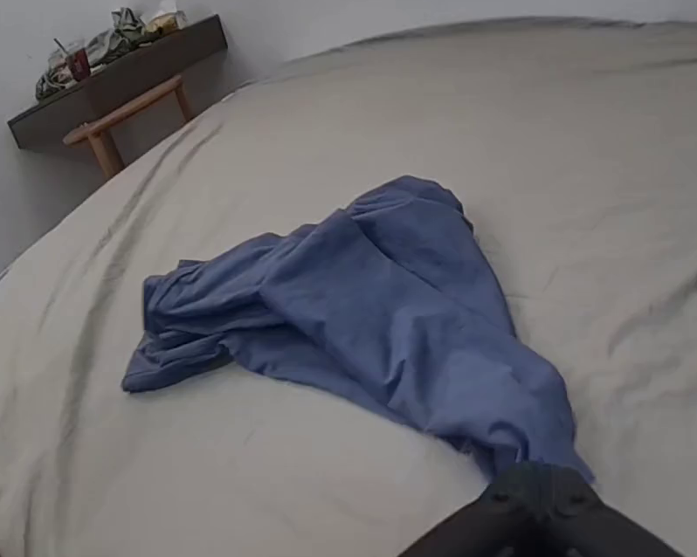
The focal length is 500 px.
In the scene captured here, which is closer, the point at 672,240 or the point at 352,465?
the point at 352,465

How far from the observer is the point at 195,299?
0.477m

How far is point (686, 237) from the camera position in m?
0.366

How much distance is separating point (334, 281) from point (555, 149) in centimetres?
34.4

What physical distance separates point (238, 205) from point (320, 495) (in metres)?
0.511

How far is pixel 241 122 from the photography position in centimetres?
114.6

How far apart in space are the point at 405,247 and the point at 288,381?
153 millimetres

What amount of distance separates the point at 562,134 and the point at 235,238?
0.455 metres

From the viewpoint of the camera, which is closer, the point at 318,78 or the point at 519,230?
the point at 519,230

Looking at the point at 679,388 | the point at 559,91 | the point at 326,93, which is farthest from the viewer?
the point at 326,93

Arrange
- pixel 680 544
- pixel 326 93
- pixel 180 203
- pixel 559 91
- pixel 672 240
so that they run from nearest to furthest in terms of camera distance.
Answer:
pixel 680 544 → pixel 672 240 → pixel 559 91 → pixel 180 203 → pixel 326 93

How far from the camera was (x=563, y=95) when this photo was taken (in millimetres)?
698

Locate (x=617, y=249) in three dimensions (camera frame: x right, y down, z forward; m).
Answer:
(0.233, -0.026, 0.390)

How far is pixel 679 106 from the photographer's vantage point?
56.4 cm

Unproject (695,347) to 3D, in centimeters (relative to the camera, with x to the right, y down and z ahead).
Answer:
(23.6, 5.2, 28.3)

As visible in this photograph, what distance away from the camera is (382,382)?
35.7 centimetres

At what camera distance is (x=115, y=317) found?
61.5 centimetres

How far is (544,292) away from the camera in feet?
1.258

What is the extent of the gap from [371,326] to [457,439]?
0.389ft

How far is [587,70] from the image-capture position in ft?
2.522

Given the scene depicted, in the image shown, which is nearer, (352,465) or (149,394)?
(352,465)

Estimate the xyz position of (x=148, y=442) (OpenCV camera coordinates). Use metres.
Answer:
(-0.188, 0.141, 0.422)

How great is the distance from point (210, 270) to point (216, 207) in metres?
0.316
